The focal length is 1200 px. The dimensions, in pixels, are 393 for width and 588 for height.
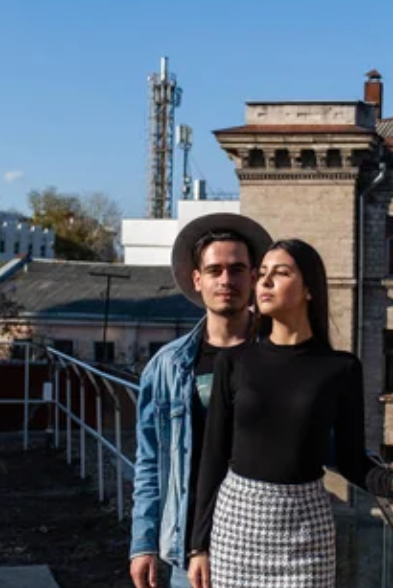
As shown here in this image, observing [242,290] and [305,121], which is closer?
[242,290]

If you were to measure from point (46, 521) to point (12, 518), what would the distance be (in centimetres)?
35

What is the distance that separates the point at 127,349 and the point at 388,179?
12126mm

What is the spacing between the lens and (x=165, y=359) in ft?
10.7

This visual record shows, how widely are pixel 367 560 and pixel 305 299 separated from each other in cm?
185

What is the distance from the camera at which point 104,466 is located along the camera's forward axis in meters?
10.7

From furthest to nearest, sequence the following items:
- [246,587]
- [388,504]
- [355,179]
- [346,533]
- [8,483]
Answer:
[355,179] > [8,483] > [346,533] > [388,504] > [246,587]

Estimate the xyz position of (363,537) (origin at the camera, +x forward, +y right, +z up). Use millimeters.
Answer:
(4338, 611, -889)

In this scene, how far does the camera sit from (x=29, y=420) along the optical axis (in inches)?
598

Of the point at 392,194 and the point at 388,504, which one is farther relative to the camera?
the point at 392,194

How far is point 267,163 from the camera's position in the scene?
40.8 meters

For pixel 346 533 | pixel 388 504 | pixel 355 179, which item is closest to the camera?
pixel 388 504

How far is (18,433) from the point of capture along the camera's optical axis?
48.9ft

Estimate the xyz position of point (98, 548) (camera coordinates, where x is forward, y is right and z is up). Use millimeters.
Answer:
(7744, -639, -1659)

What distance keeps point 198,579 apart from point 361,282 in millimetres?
38471

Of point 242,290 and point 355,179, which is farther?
point 355,179

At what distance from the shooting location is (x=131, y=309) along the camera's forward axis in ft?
155

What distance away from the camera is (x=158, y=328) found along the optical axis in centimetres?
4643

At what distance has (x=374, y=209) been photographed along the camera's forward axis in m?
41.4

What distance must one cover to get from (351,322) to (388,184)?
4.92 metres

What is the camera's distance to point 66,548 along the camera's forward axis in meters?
7.86

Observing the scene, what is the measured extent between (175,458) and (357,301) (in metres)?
38.1

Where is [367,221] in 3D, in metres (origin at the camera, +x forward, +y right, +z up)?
(41.23, 5.82, 2.47)
